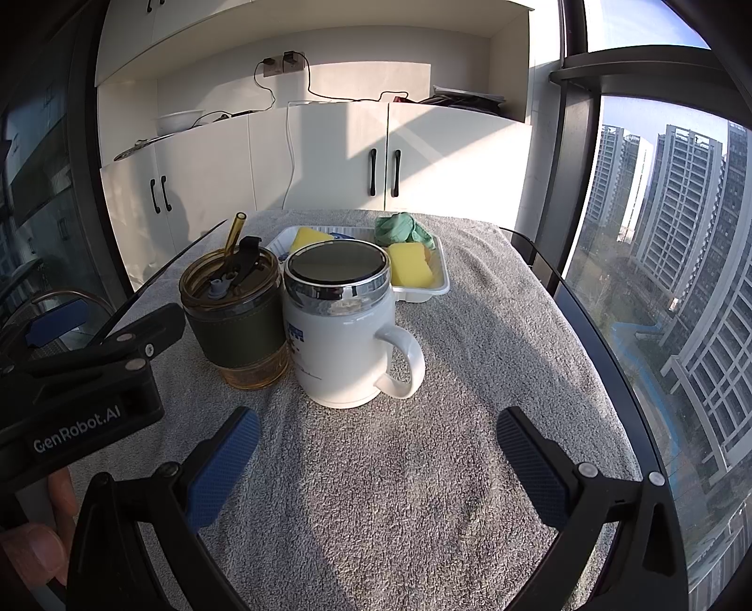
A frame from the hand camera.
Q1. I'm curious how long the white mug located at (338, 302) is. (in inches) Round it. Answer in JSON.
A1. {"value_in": 5}

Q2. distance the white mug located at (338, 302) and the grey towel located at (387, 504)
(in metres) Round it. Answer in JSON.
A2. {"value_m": 0.15}

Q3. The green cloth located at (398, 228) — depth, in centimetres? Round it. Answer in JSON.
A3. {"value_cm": 40}

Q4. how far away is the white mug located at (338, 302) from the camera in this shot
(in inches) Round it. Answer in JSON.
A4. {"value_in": 7}

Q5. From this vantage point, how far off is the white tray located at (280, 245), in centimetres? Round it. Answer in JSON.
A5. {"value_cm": 45}

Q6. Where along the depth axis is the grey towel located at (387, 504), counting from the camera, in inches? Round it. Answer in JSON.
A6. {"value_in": 7}

